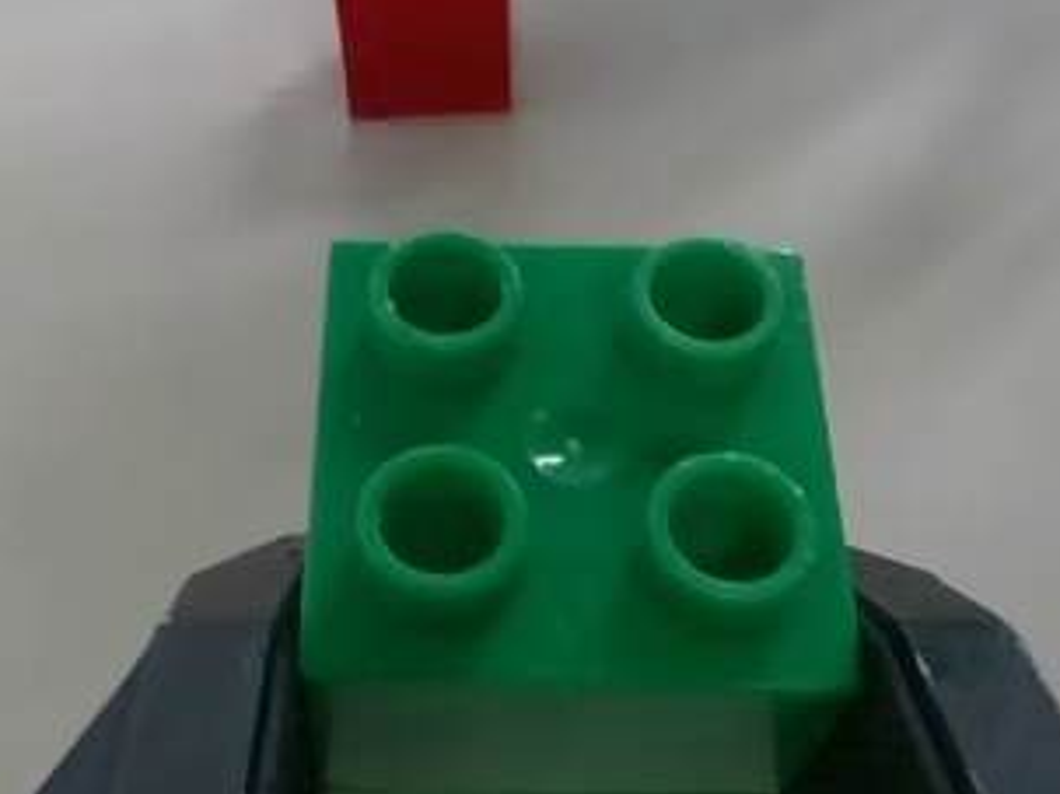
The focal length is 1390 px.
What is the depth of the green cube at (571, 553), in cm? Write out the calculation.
Actual span ≈ 3.3 cm
Endpoints: (306, 546), (848, 561)
Span in the image = √((848 − 306)² + (561 − 546)²) = 542 px
Depth = focal length × actual span / span in the image = 1390 × 3.3 / 542 = 8.5 cm
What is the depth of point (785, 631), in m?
0.081
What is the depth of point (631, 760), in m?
0.090
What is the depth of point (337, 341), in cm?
9.2
